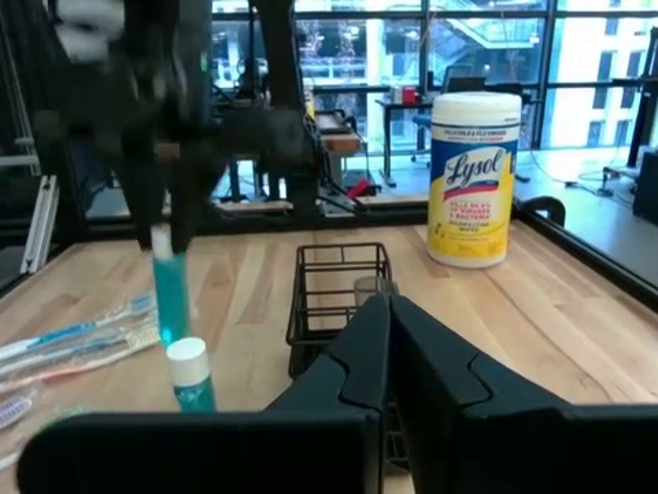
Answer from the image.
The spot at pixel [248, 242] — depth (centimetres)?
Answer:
Roughly 69.1 cm.
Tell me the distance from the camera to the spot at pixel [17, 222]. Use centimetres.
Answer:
Roughly 75.7 cm.
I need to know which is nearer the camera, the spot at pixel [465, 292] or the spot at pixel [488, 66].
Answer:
The spot at pixel [465, 292].
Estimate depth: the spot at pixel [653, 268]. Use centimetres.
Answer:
Roughly 236.1 cm.
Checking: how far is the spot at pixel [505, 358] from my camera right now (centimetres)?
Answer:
Roughly 39.4 cm.
